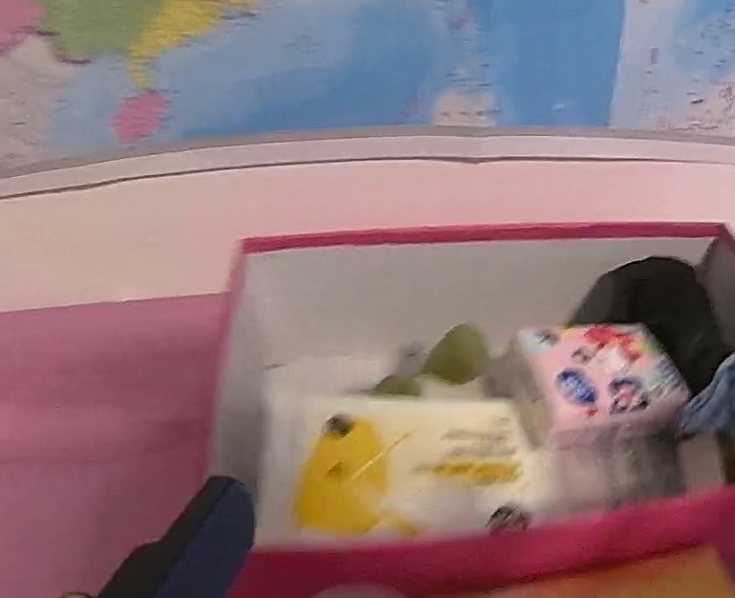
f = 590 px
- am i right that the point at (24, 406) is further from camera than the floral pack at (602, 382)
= Yep.
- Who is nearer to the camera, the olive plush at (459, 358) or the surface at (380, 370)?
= olive plush at (459, 358)
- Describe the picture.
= An open box with a pink rim holds a white and yellow pack, a small patterned pack and other items, below a map on the wall.
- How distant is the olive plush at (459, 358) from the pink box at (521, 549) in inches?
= 4.2
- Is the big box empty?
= No, there are several things in it.
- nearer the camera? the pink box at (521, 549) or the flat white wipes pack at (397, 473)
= pink box
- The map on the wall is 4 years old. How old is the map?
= The map is 4 years old.
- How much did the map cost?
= Can't tell from the photo.
